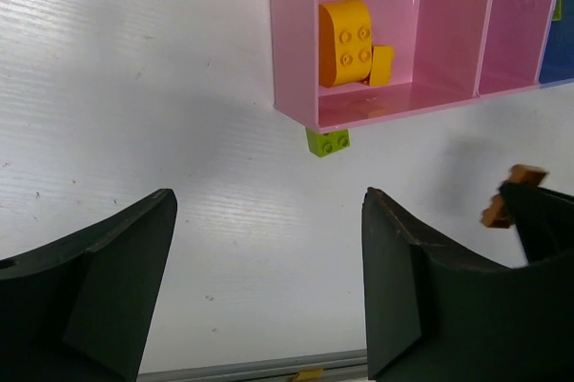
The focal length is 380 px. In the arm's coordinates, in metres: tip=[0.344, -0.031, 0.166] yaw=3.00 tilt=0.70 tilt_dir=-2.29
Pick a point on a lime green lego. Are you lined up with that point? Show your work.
Lime green lego: at (322, 144)
Spot straight below the gripper: (177, 122)
Gap right in the image ≈ 0.117 m
Gap up in the image ≈ -0.025 m
Image right, in the arm's axes = (cos(yaw), sin(yaw)) = (cos(3.00), sin(3.00)) = (-0.990, 0.141)
Image up, in the arm's axes = (-sin(yaw), cos(yaw)) = (-0.141, -0.990)
Move = gap right · image right + gap up · image up = 0.117 · (-0.990, 0.141) + (-0.025) · (-0.141, -0.990) = (-0.112, 0.041) m
New position = tip + move = (0.344, -0.031) + (-0.112, 0.041) = (0.232, 0.010) m
Distance to move = √((-0.112)² + 0.041²) = 0.119 m
Lined up (within 0.02 m)? 0.119 ≥ 0.02, so no
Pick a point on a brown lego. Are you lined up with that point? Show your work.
Brown lego: at (496, 218)
Spot straight below the gripper: (177, 122)
Gap right in the image ≈ 0.244 m
Gap up in the image ≈ -0.085 m
Image right, in the arm's axes = (cos(yaw), sin(yaw)) = (cos(3.00), sin(3.00)) = (-0.990, 0.141)
Image up, in the arm's axes = (-sin(yaw), cos(yaw)) = (-0.141, -0.990)
Move = gap right · image right + gap up · image up = 0.244 · (-0.990, 0.141) + (-0.085) · (-0.141, -0.990) = (-0.230, 0.119) m
New position = tip + move = (0.344, -0.031) + (-0.230, 0.119) = (0.114, 0.088) m
Distance to move = √((-0.230)² + 0.119²) = 0.259 m
Lined up (within 0.02 m)? 0.259 ≥ 0.02, so no
